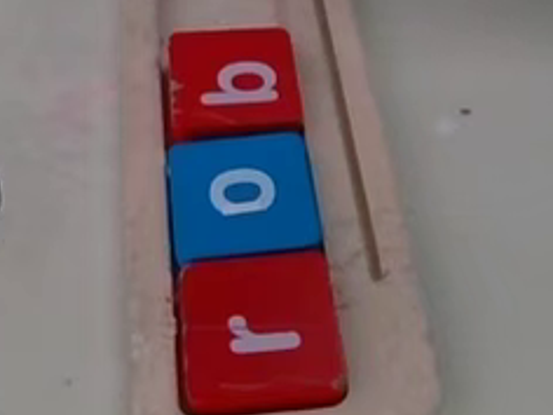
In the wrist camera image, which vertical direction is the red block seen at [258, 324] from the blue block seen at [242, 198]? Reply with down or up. Down
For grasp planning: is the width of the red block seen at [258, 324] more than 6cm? No
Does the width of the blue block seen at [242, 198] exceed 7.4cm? No
